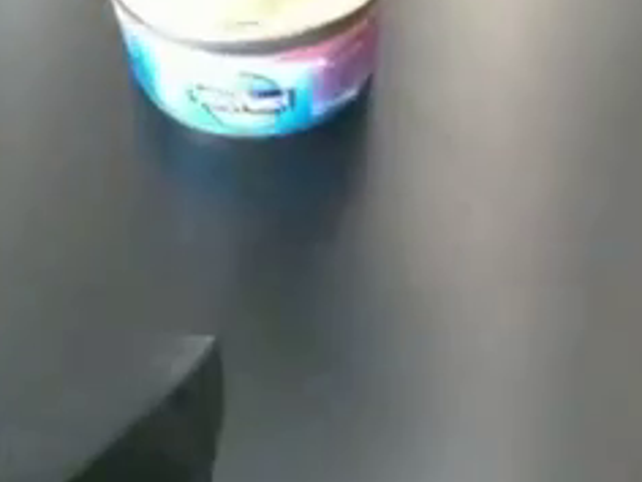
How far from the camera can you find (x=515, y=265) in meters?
0.246

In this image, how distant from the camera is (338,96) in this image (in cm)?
26.8

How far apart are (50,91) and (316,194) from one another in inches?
3.63

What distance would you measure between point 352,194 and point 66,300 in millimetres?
84

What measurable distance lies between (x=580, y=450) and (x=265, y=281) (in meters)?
0.093

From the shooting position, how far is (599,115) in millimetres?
280

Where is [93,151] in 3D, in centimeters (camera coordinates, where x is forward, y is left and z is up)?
(26.9, 6.6, 2.7)

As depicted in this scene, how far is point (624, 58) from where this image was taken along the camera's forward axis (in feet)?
0.971

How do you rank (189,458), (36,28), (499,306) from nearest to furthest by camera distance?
(189,458)
(499,306)
(36,28)

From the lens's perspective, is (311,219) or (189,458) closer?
(189,458)

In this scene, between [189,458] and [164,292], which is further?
[164,292]

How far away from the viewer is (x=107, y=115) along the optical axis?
278mm

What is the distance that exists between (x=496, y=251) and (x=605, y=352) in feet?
0.137

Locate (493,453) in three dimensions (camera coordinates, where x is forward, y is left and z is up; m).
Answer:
(0.213, -0.043, -0.052)

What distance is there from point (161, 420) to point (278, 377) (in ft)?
0.455

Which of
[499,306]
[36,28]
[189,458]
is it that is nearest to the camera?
[189,458]

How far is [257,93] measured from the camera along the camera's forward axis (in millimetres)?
254

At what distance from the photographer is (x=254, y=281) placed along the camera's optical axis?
242mm

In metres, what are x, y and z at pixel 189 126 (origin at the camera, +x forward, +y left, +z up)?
(0.275, 0.039, 0.035)

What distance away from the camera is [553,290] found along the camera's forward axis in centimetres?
24.1

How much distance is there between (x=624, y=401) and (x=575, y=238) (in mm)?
52

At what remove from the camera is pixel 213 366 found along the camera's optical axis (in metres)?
0.105
